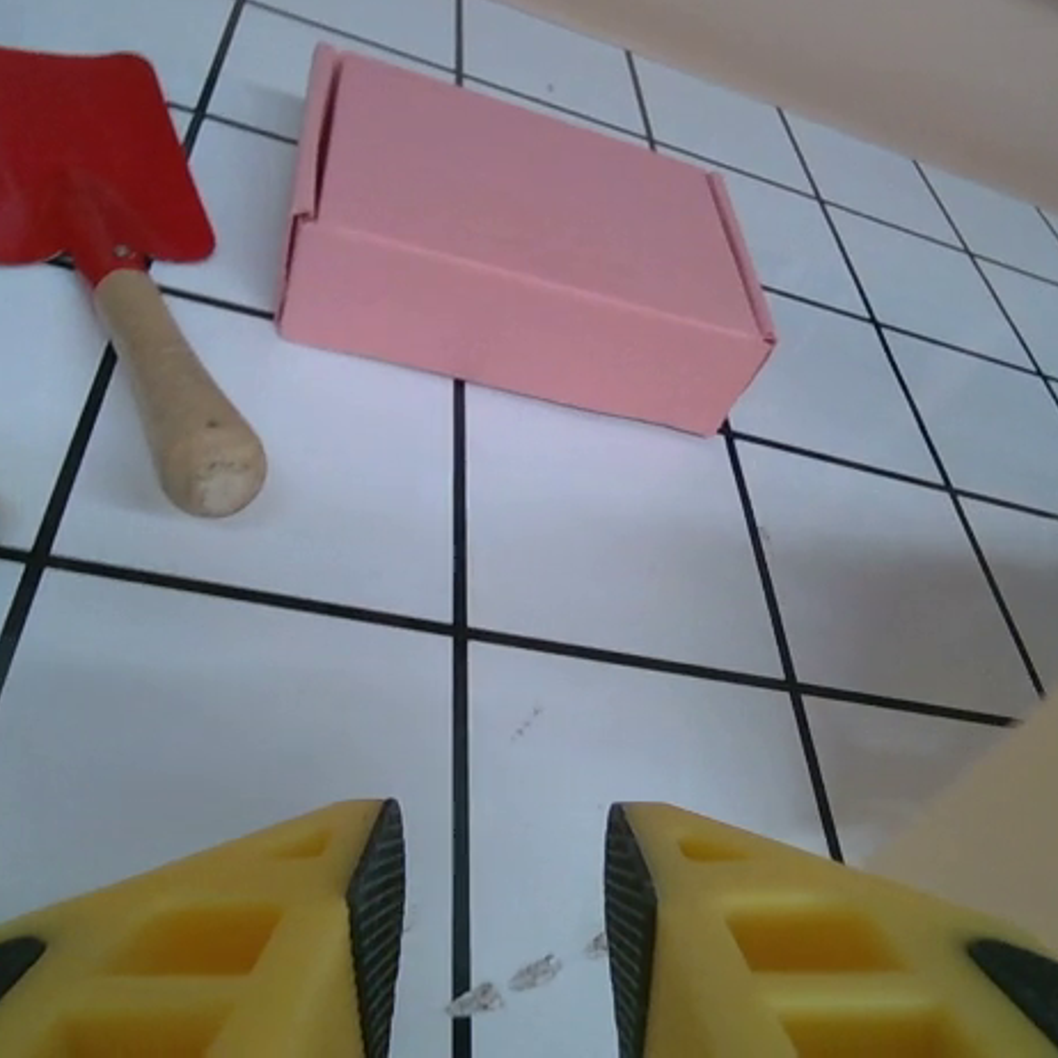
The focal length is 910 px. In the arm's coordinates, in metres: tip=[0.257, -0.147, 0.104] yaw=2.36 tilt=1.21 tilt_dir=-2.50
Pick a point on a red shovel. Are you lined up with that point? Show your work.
Red shovel: pixel (72, 166)
Spot straight below the gripper: (305, 1037)
Offset right in the picture ≈ -0.105 m
Offset up in the picture ≈ 0.217 m
Picture right, in the arm's axes = (cos(yaw), sin(yaw)) = (cos(2.36), sin(2.36)) = (-0.710, 0.704)
Picture up, in the arm's axes = (-sin(yaw), cos(yaw)) = (-0.704, -0.710)
Move = offset right × picture right + offset up × picture up = -0.105 × (-0.710, 0.704) + 0.217 × (-0.704, -0.710) = (-0.078, -0.228) m
Goal = tip + move = (0.257, -0.147) + (-0.078, -0.228) = (0.179, -0.375) m
Length of the move = √((-0.078)² + (-0.228)²) = 0.241 m
Lined up (within 0.02 m)? 0.241 ≥ 0.02, so no
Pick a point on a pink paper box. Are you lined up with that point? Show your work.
Pink paper box: pixel (479, 239)
Spot straight below the gripper: (305, 1037)
Offset right in the picture ≈ 0.013 m
Offset up in the picture ≈ 0.199 m
Picture right, in the arm's axes = (cos(yaw), sin(yaw)) = (cos(2.36), sin(2.36)) = (-0.710, 0.704)
Picture up, in the arm's axes = (-sin(yaw), cos(yaw)) = (-0.704, -0.710)
Move = offset right × picture right + offset up × picture up = 0.013 × (-0.710, 0.704) + 0.199 × (-0.704, -0.710) = (-0.149, -0.132) m
Goal = tip + move = (0.257, -0.147) + (-0.149, -0.132) = (0.108, -0.279) m
Length of the move = √((-0.149)² + (-0.132)²) = 0.199 m
Lined up (within 0.02 m)? 0.199 ≥ 0.02, so no
